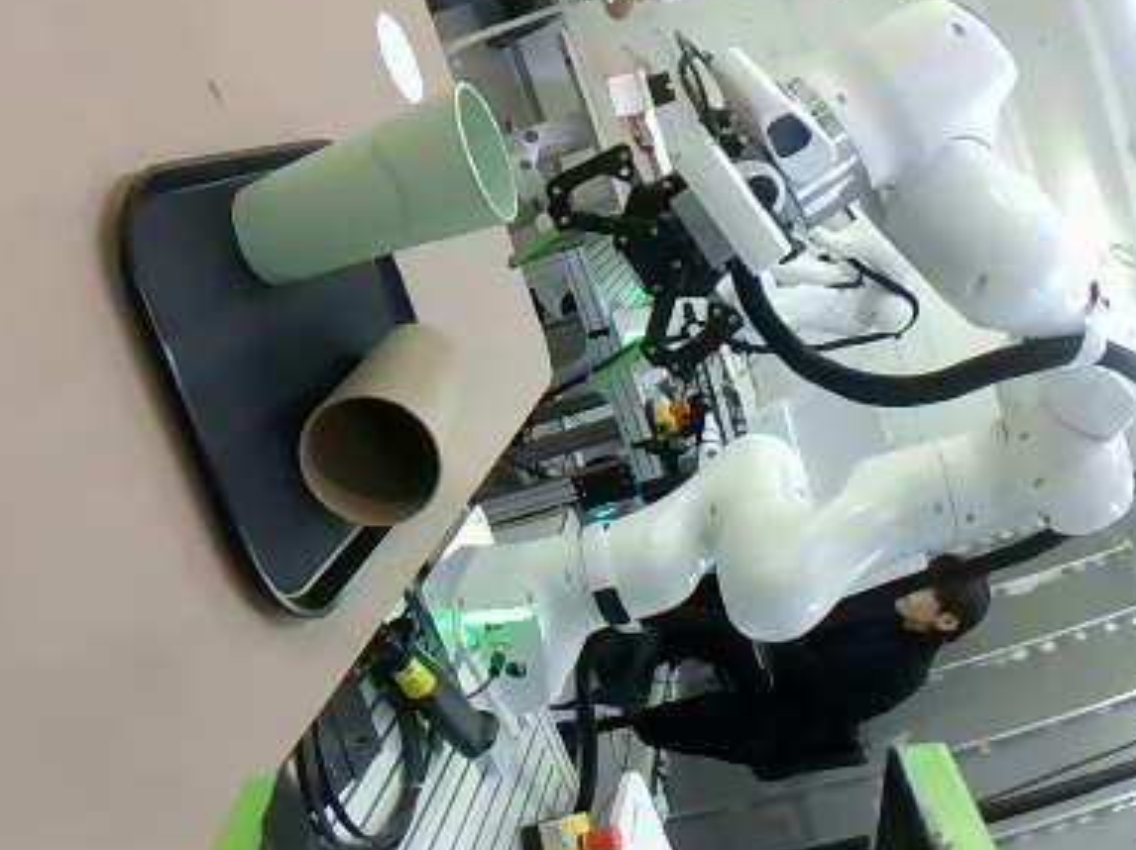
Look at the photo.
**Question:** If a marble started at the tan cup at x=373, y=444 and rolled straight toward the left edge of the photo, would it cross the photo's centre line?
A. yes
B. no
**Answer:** B

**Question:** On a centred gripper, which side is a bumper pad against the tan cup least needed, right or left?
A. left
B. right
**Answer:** B

